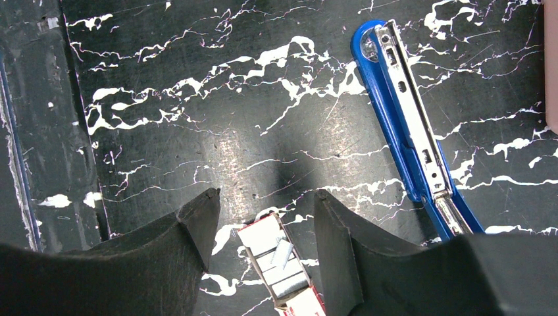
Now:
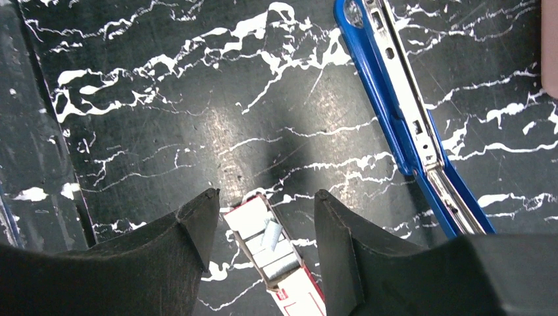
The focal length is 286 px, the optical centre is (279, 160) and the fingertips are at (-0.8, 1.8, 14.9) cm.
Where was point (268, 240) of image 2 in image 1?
[278, 258]
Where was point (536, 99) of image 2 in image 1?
[541, 135]
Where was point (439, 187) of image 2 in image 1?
[447, 215]
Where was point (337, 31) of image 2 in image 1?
[354, 64]
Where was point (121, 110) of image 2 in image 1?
[147, 126]
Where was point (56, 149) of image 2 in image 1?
[83, 159]
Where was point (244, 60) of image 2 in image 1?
[265, 86]
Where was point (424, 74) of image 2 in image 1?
[433, 107]
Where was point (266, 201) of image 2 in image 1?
[278, 220]
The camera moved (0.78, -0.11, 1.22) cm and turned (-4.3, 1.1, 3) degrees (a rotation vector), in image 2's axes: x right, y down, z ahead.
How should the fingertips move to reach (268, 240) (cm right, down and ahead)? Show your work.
Match in image 1: (278, 258)
Lens distortion: small
Without the rotation = (278, 258) rotated by (4.3, -1.1, -3) degrees = (277, 235)
Shift in x = 277 - 268 = 9 px, too small to triangulate
Depth ≈ 23.6 cm
Right of the camera = (x - centre x) · depth / focal length = (268 - 279) · 23.6 / 286 = -0.9 cm
Down from the camera = (y - centre y) · depth / focal length = (240 - 160) · 23.6 / 286 = 6.6 cm
From the fingertips = (right, down, depth) - fingertips = (-0.9, 6.6, 23.6) - (-0.8, 1.8, 14.9) = (-0.1, 4.8, 8.7) cm
Between the fingers? no
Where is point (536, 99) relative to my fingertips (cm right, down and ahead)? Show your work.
Match in image 1: (541, 135)
Lens distortion: small
Without the rotation = (541, 135) rotated by (4.3, -1.1, -3) degrees = (532, 100)
Shift in x = 532 - 536 = -4 px, too small to triangulate
Depth ≈ 22.1 cm
Right of the camera ≈ 20.1 cm
Down from the camera ≈ -4.8 cm
From the fingertips = (right, down, depth) - fingertips = (20.1, -4.8, 22.1) - (-0.8, 1.8, 14.9) = (20.9, -6.6, 7.2) cm
Between the fingers? no
